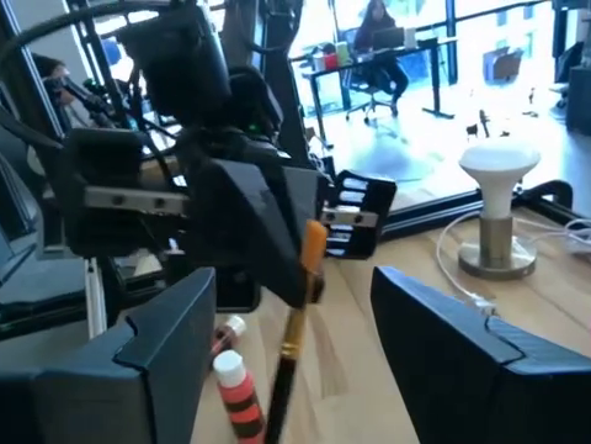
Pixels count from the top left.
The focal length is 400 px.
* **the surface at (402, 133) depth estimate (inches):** 166.1
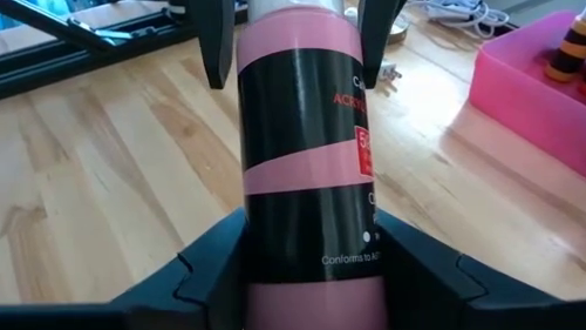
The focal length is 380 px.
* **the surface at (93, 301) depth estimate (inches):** 11.1
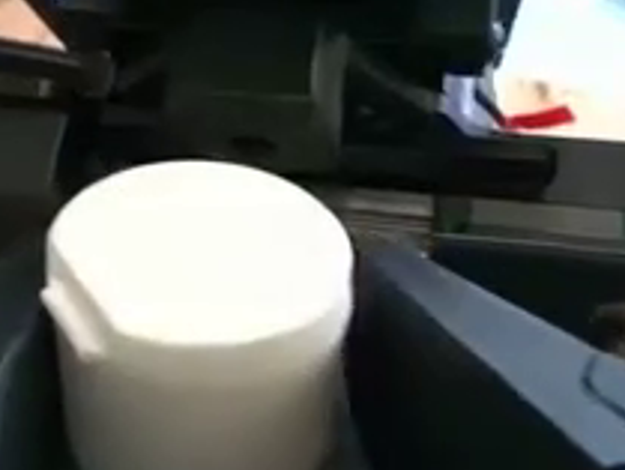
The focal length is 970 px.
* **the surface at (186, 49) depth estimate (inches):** 5.2
